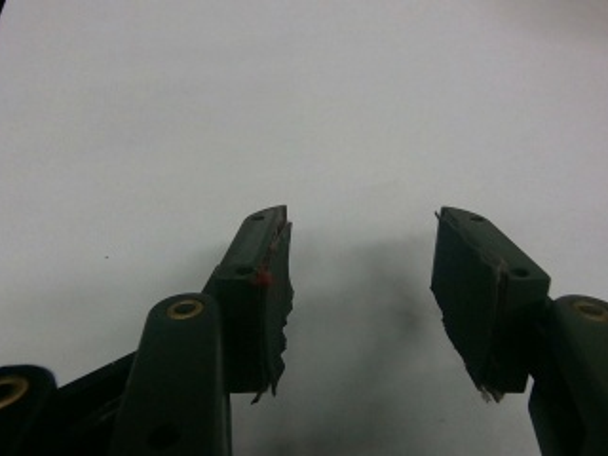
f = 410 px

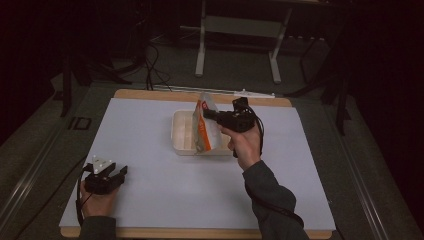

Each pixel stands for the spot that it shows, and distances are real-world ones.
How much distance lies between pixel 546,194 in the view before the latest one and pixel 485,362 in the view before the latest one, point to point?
About 8.6 cm, straight-line.

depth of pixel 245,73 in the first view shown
It's roughly 17.2 cm from the lens.

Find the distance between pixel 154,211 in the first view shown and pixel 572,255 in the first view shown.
The distance is about 13.2 cm.

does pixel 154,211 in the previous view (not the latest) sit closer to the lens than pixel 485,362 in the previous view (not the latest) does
No

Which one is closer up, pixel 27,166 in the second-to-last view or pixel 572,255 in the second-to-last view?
Pixel 572,255 in the second-to-last view is nearer.

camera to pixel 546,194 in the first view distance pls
Approximately 13.3 cm.

